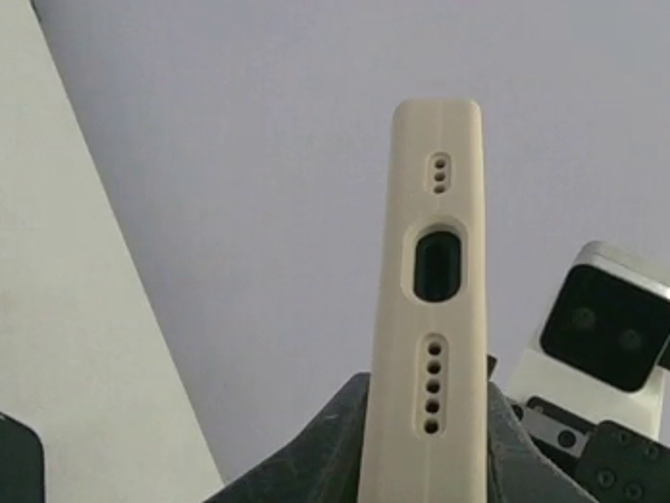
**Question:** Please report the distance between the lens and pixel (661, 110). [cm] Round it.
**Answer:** It's about 75cm away.

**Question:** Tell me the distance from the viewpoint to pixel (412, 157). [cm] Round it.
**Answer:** I'd estimate 12cm.

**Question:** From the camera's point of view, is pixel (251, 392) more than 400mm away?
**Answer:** yes

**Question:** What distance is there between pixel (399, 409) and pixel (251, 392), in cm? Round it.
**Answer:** Roughly 73cm in a straight line.

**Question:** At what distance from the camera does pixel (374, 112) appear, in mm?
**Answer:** Somewhere near 800mm.

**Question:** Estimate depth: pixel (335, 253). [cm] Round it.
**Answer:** Approximately 80cm.

